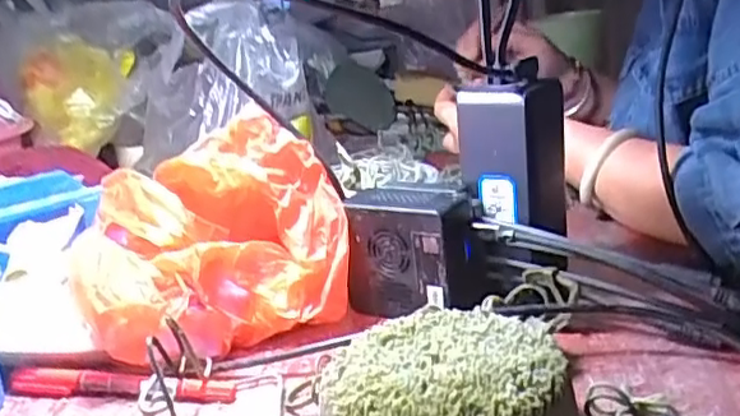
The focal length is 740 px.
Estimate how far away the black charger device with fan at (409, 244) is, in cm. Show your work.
Edges: (349, 251), (483, 251)
Actual size ≈ 8.2 cm
Size in the image = 483 − 349 = 134 px
Depth = focal length × actual size / size in the image = 740 × 8.2 / 134 = 45.3 cm
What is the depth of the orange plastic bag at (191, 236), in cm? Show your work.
Edges: (82, 315), (336, 192)
Actual size ≈ 17.5 cm
Size in the image = √((336 − 82)² + (315 − 192)²) = 282 px
Depth = focal length × actual size / size in the image = 740 × 17.5 / 282 = 45.9 cm
